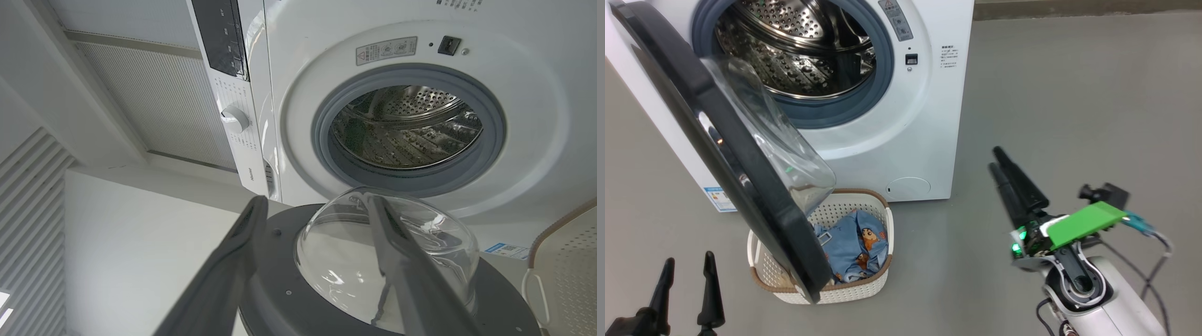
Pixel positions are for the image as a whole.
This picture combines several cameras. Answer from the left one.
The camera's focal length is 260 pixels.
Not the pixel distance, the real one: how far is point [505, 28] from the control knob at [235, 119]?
Straight line: 41.9cm.
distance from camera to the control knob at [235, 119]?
It's roughly 49.4cm from the lens.
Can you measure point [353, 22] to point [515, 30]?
About 17.5cm, straight-line.
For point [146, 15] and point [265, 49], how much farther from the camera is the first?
Roughly 87.7cm farther from the camera.
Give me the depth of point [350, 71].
Roughly 37.0cm.
